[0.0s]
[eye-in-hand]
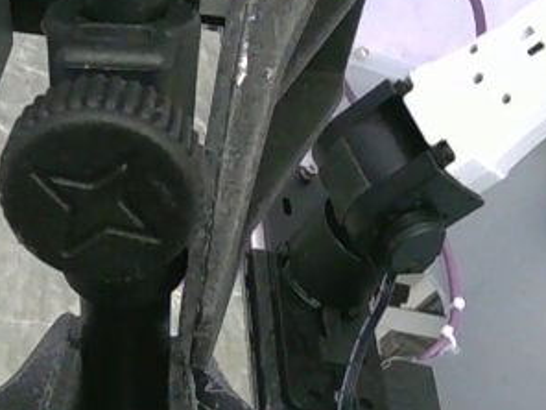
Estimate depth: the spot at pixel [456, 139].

42.1 centimeters.

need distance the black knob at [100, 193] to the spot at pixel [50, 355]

3.7 centimeters.

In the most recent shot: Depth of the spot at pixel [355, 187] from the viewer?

44.1 centimeters.

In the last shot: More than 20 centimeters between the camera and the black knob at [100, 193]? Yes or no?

No.

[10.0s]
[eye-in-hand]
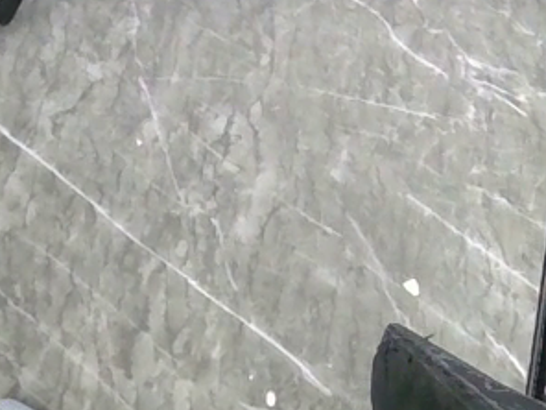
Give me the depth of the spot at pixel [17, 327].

42.2 centimeters.

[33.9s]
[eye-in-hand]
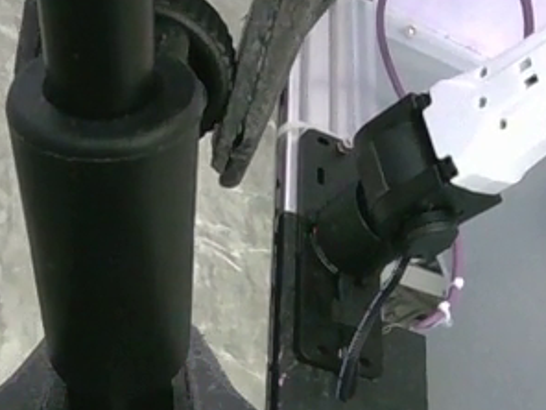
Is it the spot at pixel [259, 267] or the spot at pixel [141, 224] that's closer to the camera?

The spot at pixel [141, 224].

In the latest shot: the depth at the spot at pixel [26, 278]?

47.3 centimeters.

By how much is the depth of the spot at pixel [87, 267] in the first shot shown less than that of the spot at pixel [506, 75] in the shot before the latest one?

45.1 centimeters.

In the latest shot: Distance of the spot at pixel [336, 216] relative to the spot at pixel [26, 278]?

22.4 centimeters.

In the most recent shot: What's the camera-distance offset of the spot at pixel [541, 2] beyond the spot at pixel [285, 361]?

26.2 centimeters.

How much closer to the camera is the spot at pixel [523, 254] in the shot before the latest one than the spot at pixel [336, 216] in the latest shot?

8.7 centimeters.

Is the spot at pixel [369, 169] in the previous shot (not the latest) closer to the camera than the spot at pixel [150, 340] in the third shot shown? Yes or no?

No.

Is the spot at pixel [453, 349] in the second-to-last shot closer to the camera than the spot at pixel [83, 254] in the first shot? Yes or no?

No.

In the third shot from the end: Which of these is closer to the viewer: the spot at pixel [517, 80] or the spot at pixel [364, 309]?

The spot at pixel [517, 80].

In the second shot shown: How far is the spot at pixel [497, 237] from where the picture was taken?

49.4 centimeters.

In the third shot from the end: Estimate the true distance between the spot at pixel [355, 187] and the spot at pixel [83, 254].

35.3 centimeters.

